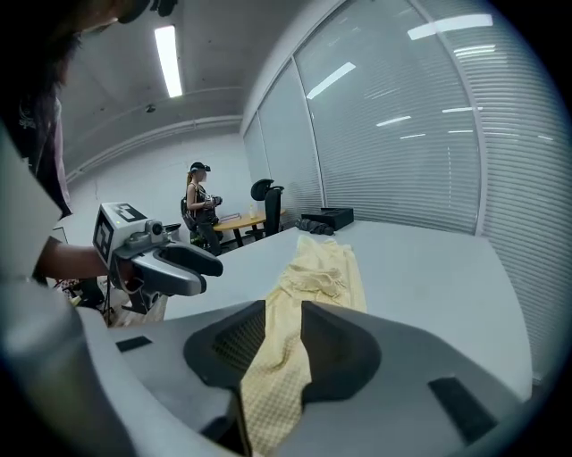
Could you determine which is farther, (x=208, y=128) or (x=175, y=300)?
(x=208, y=128)

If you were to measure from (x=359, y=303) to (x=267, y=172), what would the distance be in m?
2.22

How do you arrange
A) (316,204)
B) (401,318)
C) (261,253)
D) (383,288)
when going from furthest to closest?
1. (316,204)
2. (261,253)
3. (383,288)
4. (401,318)

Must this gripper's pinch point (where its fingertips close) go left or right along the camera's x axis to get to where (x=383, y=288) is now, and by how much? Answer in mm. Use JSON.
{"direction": "right", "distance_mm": 238}

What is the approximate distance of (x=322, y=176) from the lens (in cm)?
111.4

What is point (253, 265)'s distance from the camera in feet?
1.64

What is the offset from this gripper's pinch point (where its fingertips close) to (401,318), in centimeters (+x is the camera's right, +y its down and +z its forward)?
(22.6, 11.0, 7.8)

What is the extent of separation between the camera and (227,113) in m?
2.37

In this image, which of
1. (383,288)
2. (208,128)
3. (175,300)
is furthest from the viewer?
(208,128)

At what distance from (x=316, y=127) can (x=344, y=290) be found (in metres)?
1.23

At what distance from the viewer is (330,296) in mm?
269

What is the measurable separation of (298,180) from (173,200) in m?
2.66

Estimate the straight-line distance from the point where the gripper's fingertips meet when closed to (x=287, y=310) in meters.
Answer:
0.18

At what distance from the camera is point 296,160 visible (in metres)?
1.36

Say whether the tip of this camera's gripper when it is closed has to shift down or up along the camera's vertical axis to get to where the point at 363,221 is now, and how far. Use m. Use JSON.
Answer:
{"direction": "up", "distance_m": 0.118}

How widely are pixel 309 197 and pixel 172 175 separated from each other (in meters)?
2.90

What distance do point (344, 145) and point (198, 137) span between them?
316.5 centimetres

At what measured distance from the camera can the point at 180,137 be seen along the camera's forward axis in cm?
213.5

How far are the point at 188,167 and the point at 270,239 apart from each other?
116.13 inches

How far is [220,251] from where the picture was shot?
5.448ft

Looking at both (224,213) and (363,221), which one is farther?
(224,213)

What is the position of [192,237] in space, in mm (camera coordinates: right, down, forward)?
(-1239, 69, 1581)

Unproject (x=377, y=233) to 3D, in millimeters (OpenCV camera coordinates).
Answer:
(423, 4, 559)

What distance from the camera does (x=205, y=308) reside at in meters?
0.31

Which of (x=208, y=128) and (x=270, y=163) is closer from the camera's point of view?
(x=270, y=163)

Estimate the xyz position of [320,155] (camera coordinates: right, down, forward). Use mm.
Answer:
(289, -657, 1045)

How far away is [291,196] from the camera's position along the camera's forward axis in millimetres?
1687
